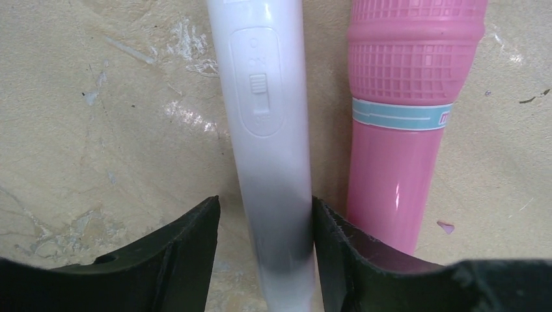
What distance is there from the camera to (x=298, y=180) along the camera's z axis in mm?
117

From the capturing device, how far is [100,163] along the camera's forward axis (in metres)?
0.15

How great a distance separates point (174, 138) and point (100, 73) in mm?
47

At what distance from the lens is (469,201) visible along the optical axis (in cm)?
14.8

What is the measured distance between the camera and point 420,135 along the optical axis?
0.10 metres

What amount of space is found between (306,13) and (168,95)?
76 mm

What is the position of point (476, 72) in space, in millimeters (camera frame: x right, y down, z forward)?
(90, -40, 128)

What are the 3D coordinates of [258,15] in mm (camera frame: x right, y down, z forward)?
(-7, -46, 90)

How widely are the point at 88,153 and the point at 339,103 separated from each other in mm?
136

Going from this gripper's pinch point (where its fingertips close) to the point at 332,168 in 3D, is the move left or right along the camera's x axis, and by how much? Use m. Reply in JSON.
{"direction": "right", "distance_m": 0.035}

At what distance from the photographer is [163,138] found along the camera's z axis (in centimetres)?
14.6

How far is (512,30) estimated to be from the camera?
121 mm

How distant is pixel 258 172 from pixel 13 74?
13.7 cm

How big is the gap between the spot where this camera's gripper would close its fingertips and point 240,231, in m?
0.03

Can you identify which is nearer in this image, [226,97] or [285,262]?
[226,97]

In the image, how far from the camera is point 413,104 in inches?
3.78

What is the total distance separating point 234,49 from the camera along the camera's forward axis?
96mm

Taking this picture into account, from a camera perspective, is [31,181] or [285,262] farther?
[31,181]

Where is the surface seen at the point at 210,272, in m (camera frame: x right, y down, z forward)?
(-0.032, 0.052, 0.128)

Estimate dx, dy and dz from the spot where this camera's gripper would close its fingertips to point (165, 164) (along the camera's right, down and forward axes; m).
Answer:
(-0.054, -0.021, 0.002)

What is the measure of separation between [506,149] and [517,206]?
34 millimetres

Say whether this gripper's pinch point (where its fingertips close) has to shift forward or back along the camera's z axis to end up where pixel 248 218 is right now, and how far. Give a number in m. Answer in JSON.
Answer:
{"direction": "back", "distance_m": 0.021}

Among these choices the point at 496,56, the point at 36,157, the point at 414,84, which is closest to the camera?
the point at 414,84

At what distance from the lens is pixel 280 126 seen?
105mm

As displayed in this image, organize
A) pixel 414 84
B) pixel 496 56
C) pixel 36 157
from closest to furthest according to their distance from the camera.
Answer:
pixel 414 84 < pixel 496 56 < pixel 36 157

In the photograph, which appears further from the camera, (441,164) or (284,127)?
(441,164)

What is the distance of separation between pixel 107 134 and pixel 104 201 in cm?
4.1
